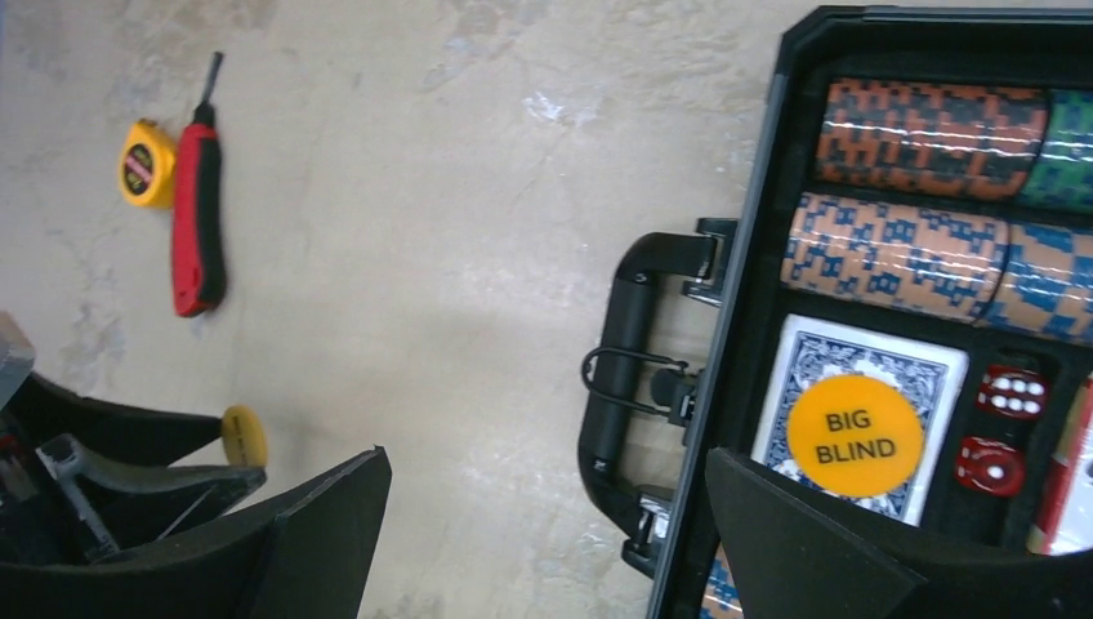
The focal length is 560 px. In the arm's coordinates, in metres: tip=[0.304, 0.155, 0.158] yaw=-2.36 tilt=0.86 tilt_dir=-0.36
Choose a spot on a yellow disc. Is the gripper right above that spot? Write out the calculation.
Yellow disc: pixel (855, 428)
Spot straight below the gripper: (663, 400)
Offset right in the picture ≈ 0.078 m
Offset up in the picture ≈ -0.008 m
Picture right, in the arm's axes = (cos(yaw), sin(yaw)) = (cos(-2.36), sin(-2.36)) = (-0.710, -0.704)
Picture up, in the arm's axes = (-sin(yaw), cos(yaw)) = (0.704, -0.710)
Move = offset right * picture right + offset up * picture up = 0.078 * (-0.710, -0.704) + (-0.008) * (0.704, -0.710) = (-0.061, -0.049) m
Target = tip + move = (0.304, 0.155) + (-0.061, -0.049) = (0.243, 0.106) m
Length of the move = sqrt((-0.061)^2 + (-0.049)^2) = 0.078 m
Lined up (within 0.02 m)? 0.078 >= 0.02, so no
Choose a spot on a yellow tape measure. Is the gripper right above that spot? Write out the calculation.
Yellow tape measure: pixel (146, 167)
Spot straight below the gripper: (663, 400)
Offset right in the picture ≈ -0.399 m
Offset up in the picture ≈ 0.160 m
Picture right, in the arm's axes = (cos(yaw), sin(yaw)) = (cos(-2.36), sin(-2.36)) = (-0.710, -0.704)
Picture up, in the arm's axes = (-sin(yaw), cos(yaw)) = (0.704, -0.710)
Move = offset right * picture right + offset up * picture up = -0.399 * (-0.710, -0.704) + 0.160 * (0.704, -0.710) = (0.396, 0.167) m
Target = tip + move = (0.304, 0.155) + (0.396, 0.167) = (0.700, 0.322) m
Length of the move = sqrt(0.396^2 + 0.167^2) = 0.430 m
Lined up (within 0.02 m)? 0.430 >= 0.02, so no
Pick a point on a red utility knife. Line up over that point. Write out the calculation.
Red utility knife: pixel (199, 274)
Spot straight below the gripper: (663, 400)
Offset right in the picture ≈ -0.340 m
Offset up in the picture ≈ 0.076 m
Picture right, in the arm's axes = (cos(yaw), sin(yaw)) = (cos(-2.36), sin(-2.36)) = (-0.710, -0.704)
Picture up, in the arm's axes = (-sin(yaw), cos(yaw)) = (0.704, -0.710)
Move = offset right * picture right + offset up * picture up = -0.340 * (-0.710, -0.704) + 0.076 * (0.704, -0.710) = (0.295, 0.185) m
Target = tip + move = (0.304, 0.155) + (0.295, 0.185) = (0.599, 0.340) m
Length of the move = sqrt(0.295^2 + 0.185^2) = 0.348 m
Lined up before moving (within 0.02 m)? 0.348 >= 0.02, so no
